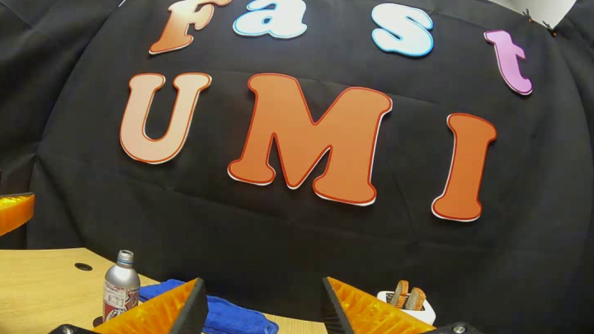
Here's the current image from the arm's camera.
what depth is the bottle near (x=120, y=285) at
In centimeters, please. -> 29.8 cm
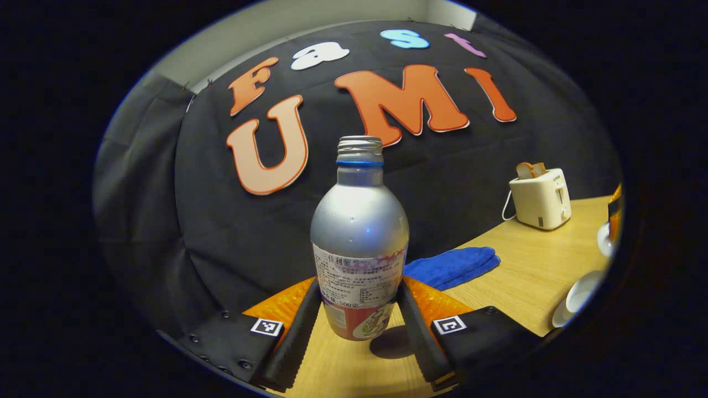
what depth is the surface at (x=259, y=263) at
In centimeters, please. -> 46.3 cm
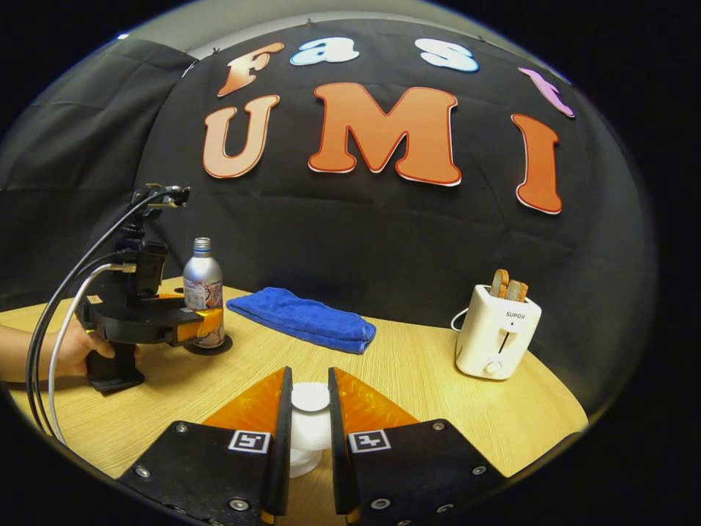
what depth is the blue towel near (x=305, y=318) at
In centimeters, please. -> 50.0 cm
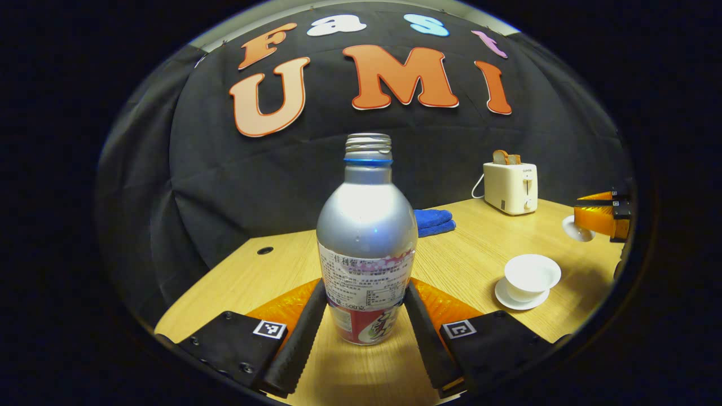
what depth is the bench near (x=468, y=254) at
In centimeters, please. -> 27.8 cm
